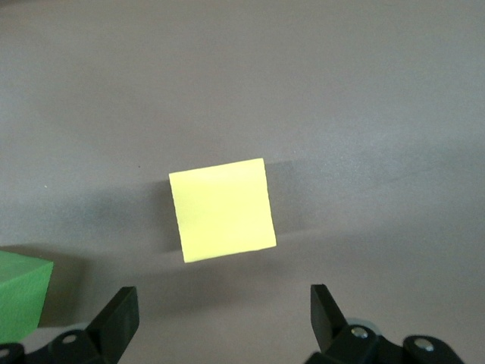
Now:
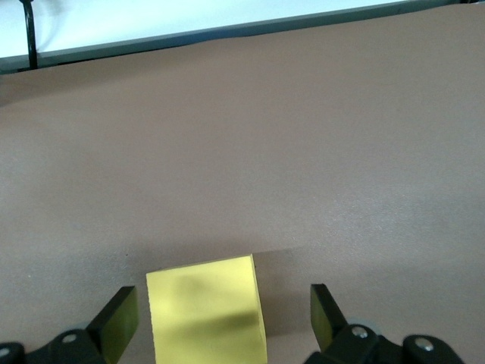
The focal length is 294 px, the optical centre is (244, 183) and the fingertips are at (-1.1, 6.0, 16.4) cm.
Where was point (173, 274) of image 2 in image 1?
[194, 174]
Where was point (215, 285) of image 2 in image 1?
[231, 185]
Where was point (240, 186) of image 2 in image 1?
[245, 101]
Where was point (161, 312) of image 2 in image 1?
[184, 206]
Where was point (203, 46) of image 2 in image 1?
out of view
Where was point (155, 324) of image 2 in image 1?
[180, 216]
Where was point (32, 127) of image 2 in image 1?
[27, 35]
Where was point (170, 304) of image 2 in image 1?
[193, 200]
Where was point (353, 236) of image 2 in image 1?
[348, 150]
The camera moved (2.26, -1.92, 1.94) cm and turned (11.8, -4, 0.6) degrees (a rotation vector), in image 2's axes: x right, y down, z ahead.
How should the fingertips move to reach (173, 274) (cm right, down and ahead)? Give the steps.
Same point in image 1: (194, 174)
Lens distortion: small
Without the rotation = (194, 174) rotated by (-11.8, 4, -0.6) degrees = (215, 235)
Parallax in x = 215 - 173 = 42 px
Pixels from centre = 215 - 244 = -29 px
Depth = (focal length * move right - pixels from centre * move ahead) / parallax = (294 * 2.26 - (-29) * 1.94) / 42 = (664.44 - (-56.26)) / 42 = 720.7 / 42 = 17.2 cm
Right of the camera = (x - centre x) * depth / focal length = (173 - 244) * 17.2 / 294 = -4.2 cm
Down from the camera = (y - centre y) * depth / focal length = (274 - 183) * 17.2 / 294 = 5.3 cm
From the fingertips = (right, down, depth) - fingertips = (-4.2, 5.3, 17.2) - (-1.1, 6.0, 16.4) = (-3.1, -0.7, 0.8) cm
Would closing now pinch that exact spot? maybe
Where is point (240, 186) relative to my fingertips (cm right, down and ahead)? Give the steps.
Same point in image 1: (245, 101)
Lens distortion: small
Without the rotation = (245, 101) rotated by (-11.8, 4, -0.6) degrees = (265, 163)
Parallax in x = 265 - 240 = 25 px
Pixels from centre = 265 - 244 = 21 px
Depth = (focal length * move right - pixels from centre * move ahead) / parallax = (294 * 2.26 - 21 * 1.94) / 25 = (664.44 - 40.74) / 25 = 623.7 / 25 = 24.9 cm
Right of the camera = (x - centre x) * depth / focal length = (240 - 244) * 24.9 / 294 = -0.3 cm
Down from the camera = (y - centre y) * depth / focal length = (186 - 183) * 24.9 / 294 = 0.3 cm
From the fingertips = (right, down, depth) - fingertips = (-0.3, 0.3, 24.9) - (-1.1, 6.0, 16.4) = (0.8, -5.7, 8.5) cm
Would closing now pinch that exact spot? no
